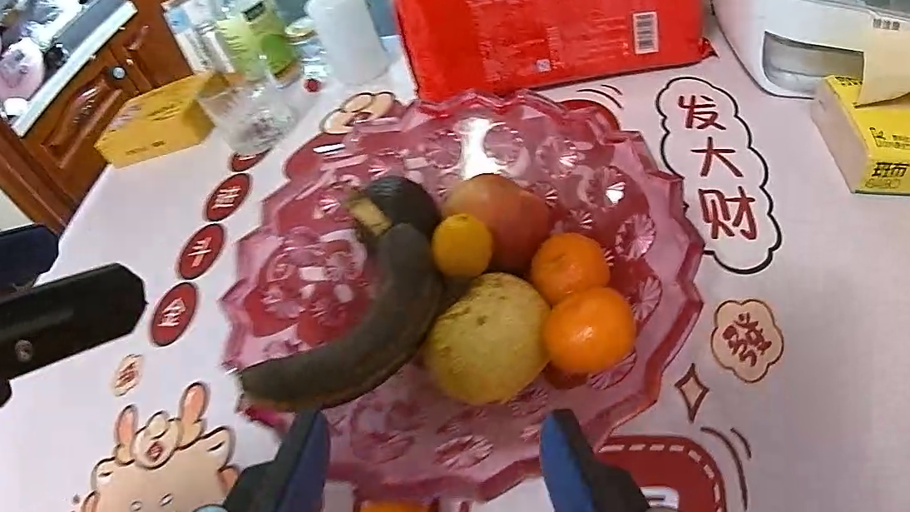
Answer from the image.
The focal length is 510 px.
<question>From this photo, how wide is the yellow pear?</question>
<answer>Roughly 6.9 cm.</answer>
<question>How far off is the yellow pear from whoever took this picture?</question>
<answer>Roughly 24.2 cm.</answer>
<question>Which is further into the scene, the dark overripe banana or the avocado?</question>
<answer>The avocado.</answer>
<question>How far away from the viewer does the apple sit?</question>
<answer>Roughly 29.1 cm.</answer>
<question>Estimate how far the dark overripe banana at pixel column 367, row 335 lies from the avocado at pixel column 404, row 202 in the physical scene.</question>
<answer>Roughly 9.7 cm.</answer>
